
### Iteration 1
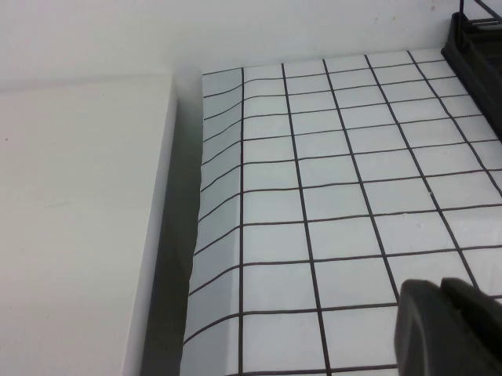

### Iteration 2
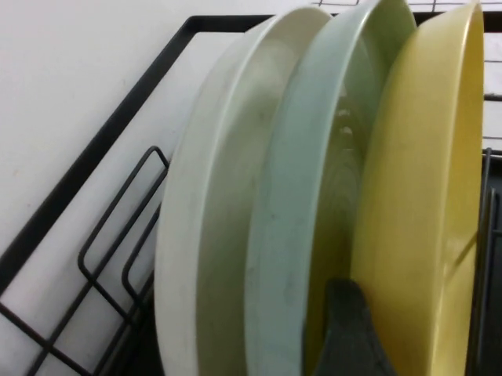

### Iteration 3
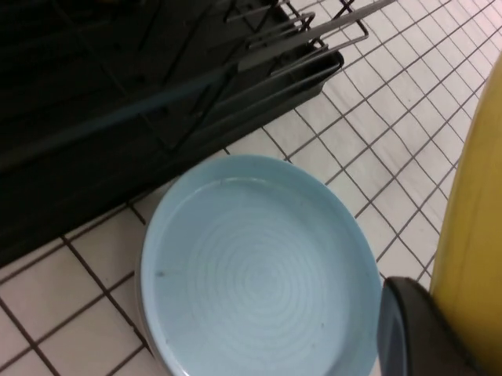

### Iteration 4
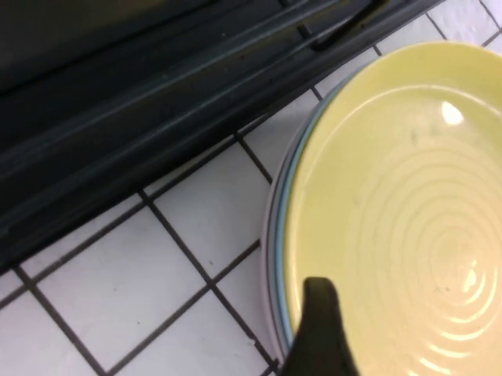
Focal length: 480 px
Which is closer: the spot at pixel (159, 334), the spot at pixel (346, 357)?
the spot at pixel (346, 357)
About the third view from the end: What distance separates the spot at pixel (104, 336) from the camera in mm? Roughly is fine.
approximately 304 millimetres
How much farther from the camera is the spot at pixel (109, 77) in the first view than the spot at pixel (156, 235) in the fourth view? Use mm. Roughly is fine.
338 millimetres
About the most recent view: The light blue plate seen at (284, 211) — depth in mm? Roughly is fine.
approximately 164 millimetres
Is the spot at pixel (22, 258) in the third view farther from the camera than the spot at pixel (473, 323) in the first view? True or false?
true
